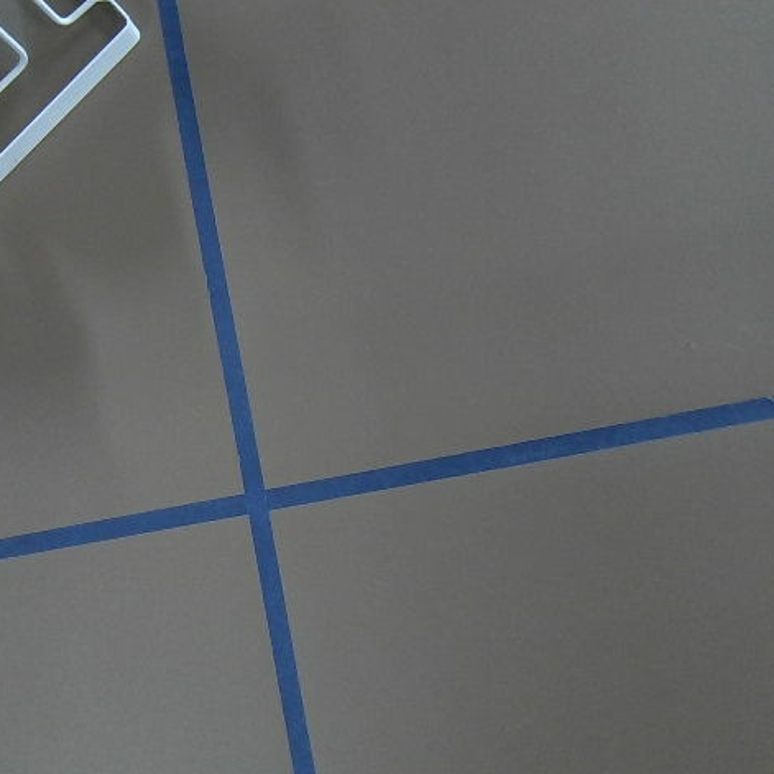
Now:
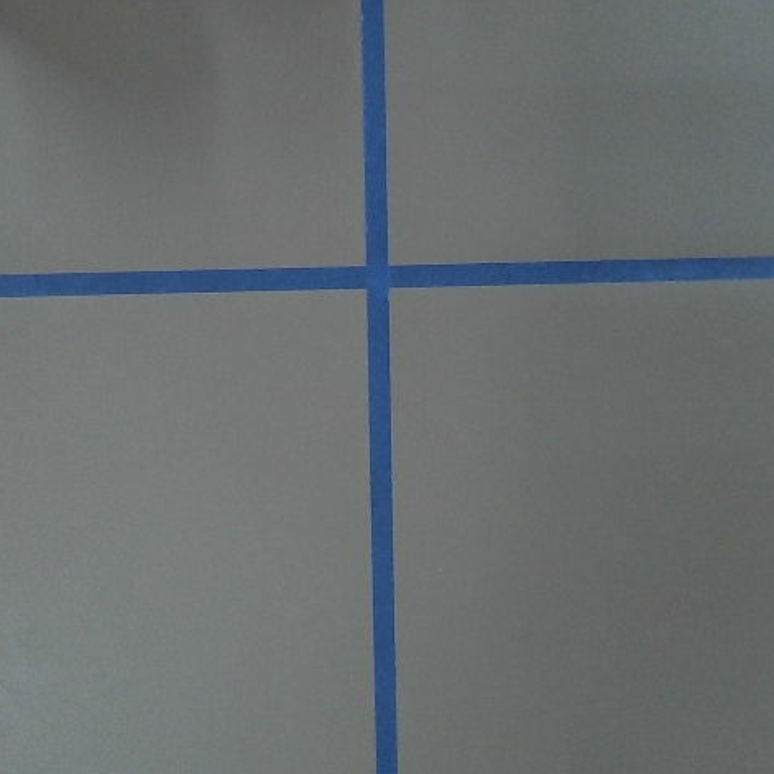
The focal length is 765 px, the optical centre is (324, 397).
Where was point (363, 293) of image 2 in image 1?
[246, 518]
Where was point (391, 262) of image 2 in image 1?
[267, 486]
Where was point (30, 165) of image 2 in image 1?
out of view
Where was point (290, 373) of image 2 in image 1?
[192, 604]
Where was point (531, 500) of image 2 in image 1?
[440, 696]
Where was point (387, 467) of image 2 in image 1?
[295, 681]
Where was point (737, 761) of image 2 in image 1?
out of view
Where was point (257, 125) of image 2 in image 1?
[131, 386]
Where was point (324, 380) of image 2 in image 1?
[224, 605]
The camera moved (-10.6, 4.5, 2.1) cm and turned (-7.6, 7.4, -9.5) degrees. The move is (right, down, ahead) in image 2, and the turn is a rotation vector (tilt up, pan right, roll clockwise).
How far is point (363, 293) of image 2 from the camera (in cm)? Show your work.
Same point in image 1: (246, 518)
Lens distortion: small
Without the rotation = (246, 518) rotated by (7.6, -7.4, 9.5) degrees = (135, 395)
Parallax in x = 135 - 363 = -228 px
Pixels from centre = 135 - 324 = -189 px
Depth = (focal length × move right - pixels from centre × move ahead) / parallax = (765 × (-10.6) - (-189) × 2.1) / (-228) = (-8109 - (-396.9)) / (-228) = -7712.1 / (-228) = 33.8 cm
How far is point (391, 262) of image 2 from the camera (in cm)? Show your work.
Same point in image 1: (267, 486)
Lens distortion: small
Without the rotation = (267, 486) rotated by (7.6, -7.4, 9.5) degrees = (161, 366)
Parallax in x = 161 - 391 = -230 px
Pixels from centre = 161 - 324 = -163 px
Depth = (focal length × move right - pixels from centre × move ahead) / parallax = (765 × (-10.6) - (-163) × 2.1) / (-230) = (-8109 - (-342.3)) / (-230) = -7766.7 / (-230) = 33.8 cm
